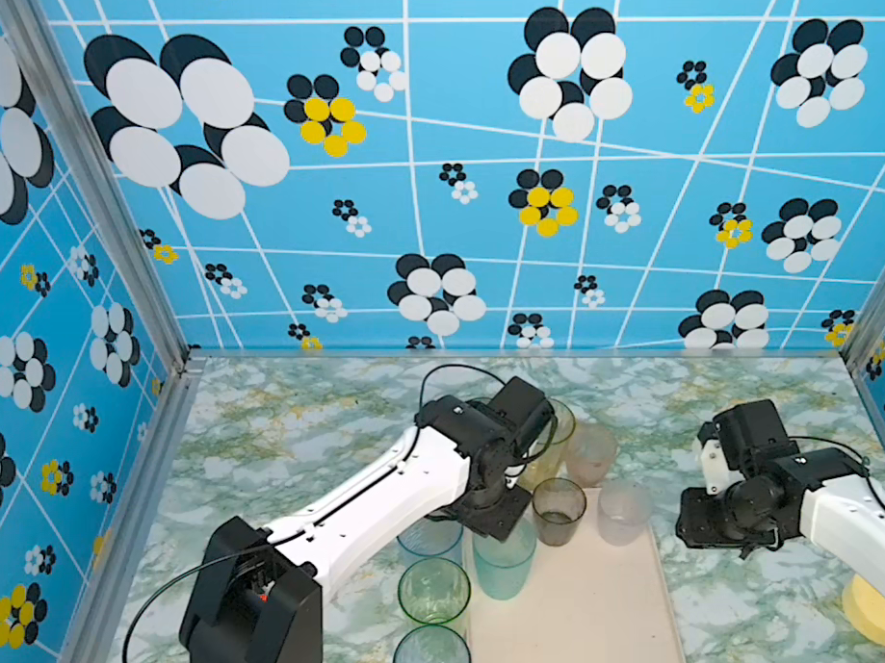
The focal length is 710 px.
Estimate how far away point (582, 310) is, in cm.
120.7
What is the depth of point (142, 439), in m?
1.17
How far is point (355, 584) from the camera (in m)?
0.96
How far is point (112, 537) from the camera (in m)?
1.06
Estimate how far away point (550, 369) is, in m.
1.21
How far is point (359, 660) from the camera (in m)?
0.90
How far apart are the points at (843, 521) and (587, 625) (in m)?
0.42
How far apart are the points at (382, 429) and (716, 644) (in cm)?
57.4
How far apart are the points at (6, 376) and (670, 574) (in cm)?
87.1
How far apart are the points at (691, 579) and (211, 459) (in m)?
0.73
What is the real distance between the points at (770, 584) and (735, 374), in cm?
38.8
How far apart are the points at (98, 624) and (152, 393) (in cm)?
41.9
